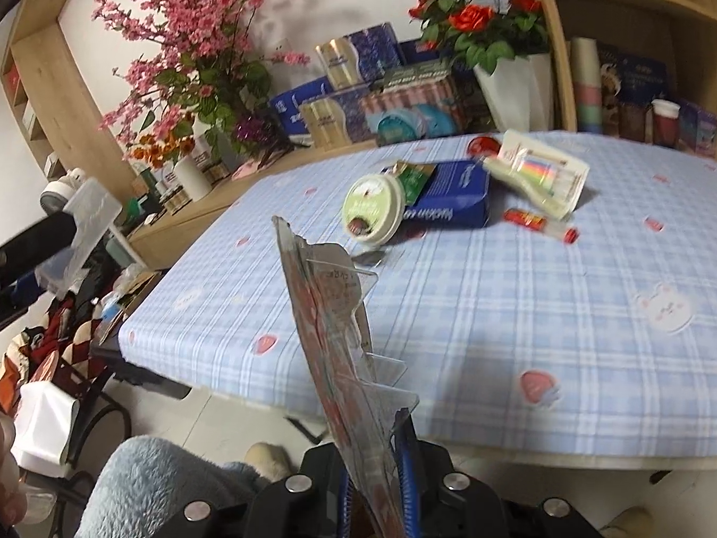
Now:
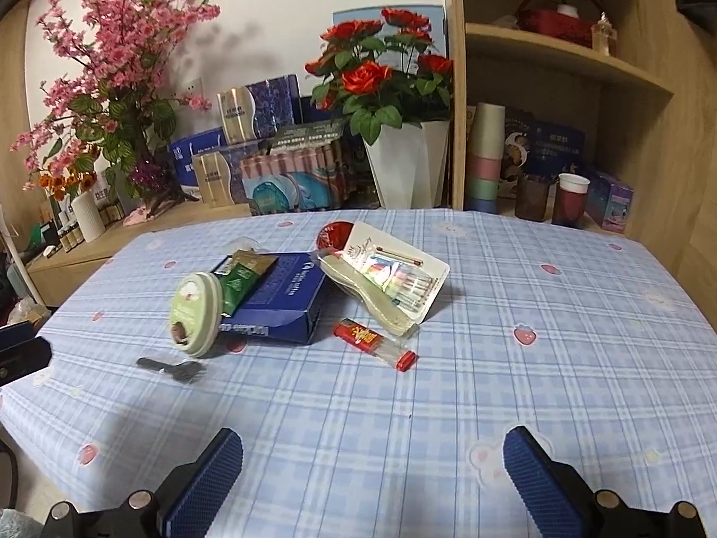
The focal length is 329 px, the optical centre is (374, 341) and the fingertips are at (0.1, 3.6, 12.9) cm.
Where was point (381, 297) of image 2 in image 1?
[540, 189]
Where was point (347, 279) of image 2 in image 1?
[509, 175]
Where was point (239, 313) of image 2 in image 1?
[421, 202]
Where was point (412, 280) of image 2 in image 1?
[561, 176]
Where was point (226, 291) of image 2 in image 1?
[406, 185]
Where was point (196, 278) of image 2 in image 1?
[373, 177]
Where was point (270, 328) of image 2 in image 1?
[454, 211]
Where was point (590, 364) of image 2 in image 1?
[707, 249]
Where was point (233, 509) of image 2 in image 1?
[448, 353]
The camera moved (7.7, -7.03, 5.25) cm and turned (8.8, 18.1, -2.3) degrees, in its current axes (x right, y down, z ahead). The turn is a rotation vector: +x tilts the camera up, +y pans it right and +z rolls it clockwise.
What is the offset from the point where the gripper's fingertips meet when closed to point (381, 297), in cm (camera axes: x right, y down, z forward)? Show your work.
Match in image 1: (540, 189)
Lens distortion: too large to triangulate
Estimated depth: about 32.0 cm
Right of the camera = (x - centre x) * depth / focal length = (381 - 374) * 32.0 / 329 = 0.7 cm
Down from the camera = (y - centre y) * depth / focal length = (297 - 341) * 32.0 / 329 = -4.3 cm
From the fingertips = (right, down, depth) - fingertips = (0.7, -4.3, 32.0) - (0.1, 3.6, 12.9) = (0.6, -7.9, 19.1) cm
Between the fingers? no
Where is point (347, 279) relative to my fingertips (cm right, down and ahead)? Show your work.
Match in image 1: (509, 175)
Lens distortion: too large to triangulate
Estimated depth: about 32.0 cm
Right of the camera = (x - centre x) * depth / focal length = (347 - 374) * 32.0 / 329 = -2.6 cm
Down from the camera = (y - centre y) * depth / focal length = (279 - 341) * 32.0 / 329 = -6.0 cm
From the fingertips = (right, down, depth) - fingertips = (-2.6, -6.0, 32.0) - (0.1, 3.6, 12.9) = (-2.7, -9.6, 19.1) cm
Between the fingers? no
